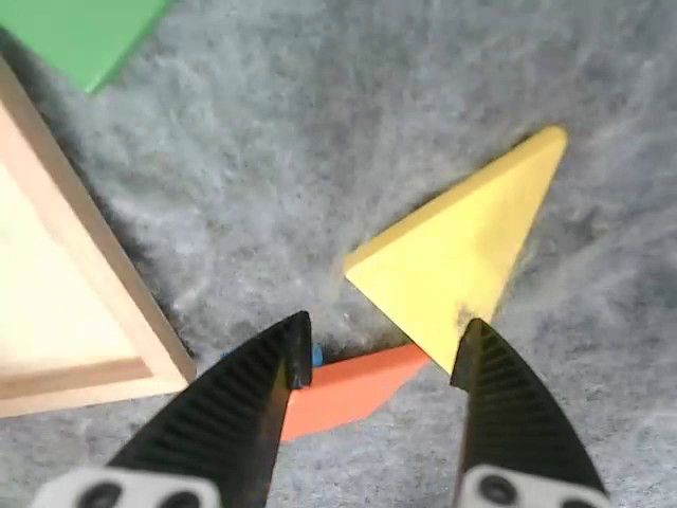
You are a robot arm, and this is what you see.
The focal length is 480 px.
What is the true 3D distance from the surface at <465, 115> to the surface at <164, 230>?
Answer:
9.2 centimetres.
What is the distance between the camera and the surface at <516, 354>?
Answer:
11.1 centimetres.
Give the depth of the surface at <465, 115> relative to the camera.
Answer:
12.4 centimetres.
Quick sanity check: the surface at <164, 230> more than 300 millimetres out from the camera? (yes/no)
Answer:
No.
